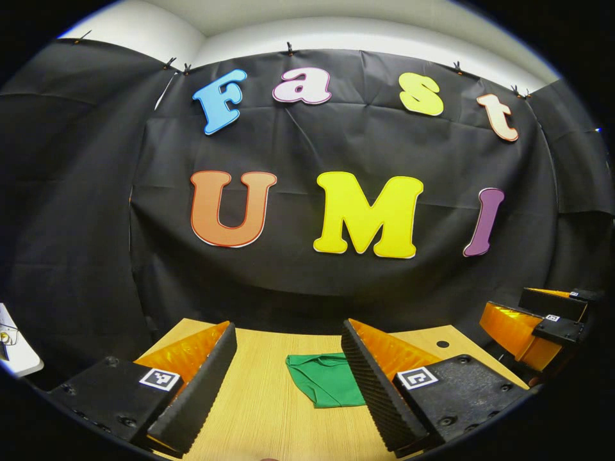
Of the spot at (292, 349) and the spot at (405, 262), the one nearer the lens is the spot at (292, 349).
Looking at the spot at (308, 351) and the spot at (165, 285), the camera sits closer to the spot at (308, 351).
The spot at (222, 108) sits 62.7 centimeters from the camera.
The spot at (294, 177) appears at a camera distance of 65.4 centimeters.
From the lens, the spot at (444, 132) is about 59.3 centimeters away.
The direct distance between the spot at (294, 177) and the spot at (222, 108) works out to 45.5 centimeters.
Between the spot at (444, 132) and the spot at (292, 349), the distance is 105.2 centimeters.
